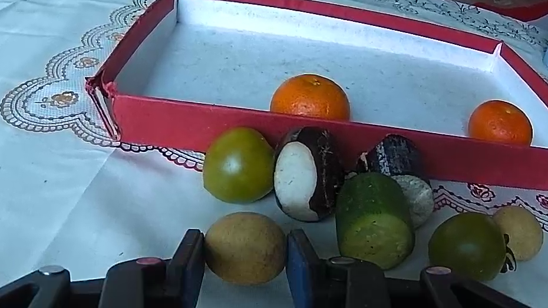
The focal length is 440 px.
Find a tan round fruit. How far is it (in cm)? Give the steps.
Position in the image: (244, 251)
Edge pixels: (245, 212), (245, 284)
Apparent span = 284 − 212 = 72 px
True span ≈ 2.5 cm
Distance = focal length × true span ÷ apparent span = 440 × 2.5 ÷ 72 = 15.3 cm
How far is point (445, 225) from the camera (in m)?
0.173
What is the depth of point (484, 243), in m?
0.160
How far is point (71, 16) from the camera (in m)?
0.377
